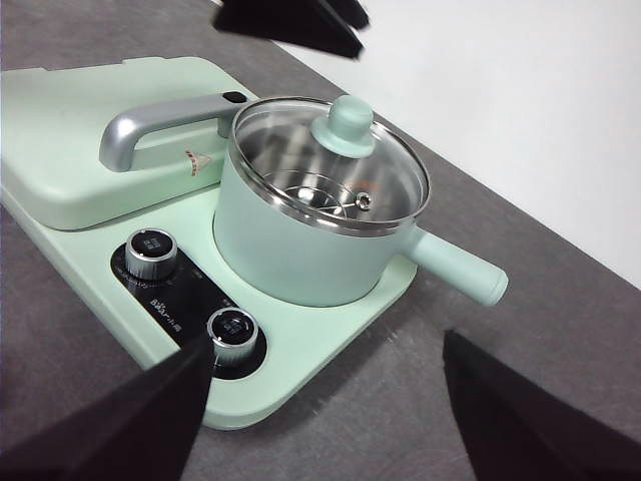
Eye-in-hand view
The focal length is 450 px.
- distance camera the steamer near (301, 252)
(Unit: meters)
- Somewhere near 0.308 meters.
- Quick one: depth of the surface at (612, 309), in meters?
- Somewhere near 0.581 meters.
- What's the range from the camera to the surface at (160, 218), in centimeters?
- 36.2 centimeters.
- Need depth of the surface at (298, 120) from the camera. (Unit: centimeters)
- I'd estimate 38.4 centimeters.
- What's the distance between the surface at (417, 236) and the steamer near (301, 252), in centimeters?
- Close to 9.7 centimeters.
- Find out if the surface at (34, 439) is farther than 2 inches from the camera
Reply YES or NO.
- YES
